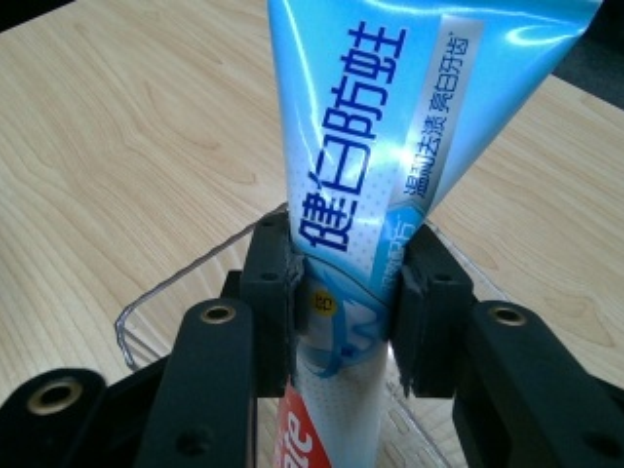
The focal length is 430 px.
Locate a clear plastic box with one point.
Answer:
(147, 297)

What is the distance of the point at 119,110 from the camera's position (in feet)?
1.030

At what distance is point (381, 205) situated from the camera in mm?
83

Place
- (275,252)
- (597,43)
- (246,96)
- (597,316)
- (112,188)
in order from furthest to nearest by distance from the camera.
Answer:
(597,43) → (246,96) → (112,188) → (597,316) → (275,252)

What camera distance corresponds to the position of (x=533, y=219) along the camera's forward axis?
261mm

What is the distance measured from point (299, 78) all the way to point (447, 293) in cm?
4.9

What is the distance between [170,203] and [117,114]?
99 millimetres

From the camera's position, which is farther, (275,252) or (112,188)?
(112,188)

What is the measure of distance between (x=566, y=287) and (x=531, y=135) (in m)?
0.117

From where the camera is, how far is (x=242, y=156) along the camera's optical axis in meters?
0.288

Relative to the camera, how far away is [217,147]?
29.4 cm

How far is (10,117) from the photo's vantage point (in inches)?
12.25

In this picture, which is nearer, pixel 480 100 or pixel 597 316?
pixel 480 100

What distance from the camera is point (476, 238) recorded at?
0.833ft

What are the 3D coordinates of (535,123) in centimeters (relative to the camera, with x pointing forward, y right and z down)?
(30.5, 16.0, -7.9)

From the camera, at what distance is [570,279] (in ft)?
0.785

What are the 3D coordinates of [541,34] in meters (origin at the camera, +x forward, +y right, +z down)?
(0.074, 0.040, -0.035)

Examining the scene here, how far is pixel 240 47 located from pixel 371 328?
0.326m
